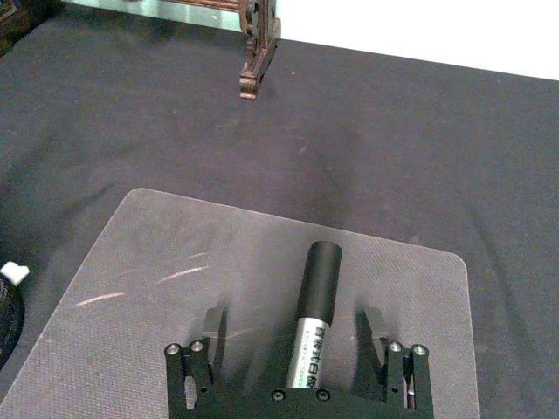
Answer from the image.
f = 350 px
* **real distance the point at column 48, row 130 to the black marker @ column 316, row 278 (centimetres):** 24.5
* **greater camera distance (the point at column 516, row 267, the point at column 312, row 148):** point at column 312, row 148
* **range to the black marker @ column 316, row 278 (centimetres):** 18.7
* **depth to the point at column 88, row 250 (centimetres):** 21.5
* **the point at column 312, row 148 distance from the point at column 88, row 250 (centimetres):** 17.0
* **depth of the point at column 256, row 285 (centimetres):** 20.2
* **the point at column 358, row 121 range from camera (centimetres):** 28.1
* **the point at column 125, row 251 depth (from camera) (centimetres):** 21.3
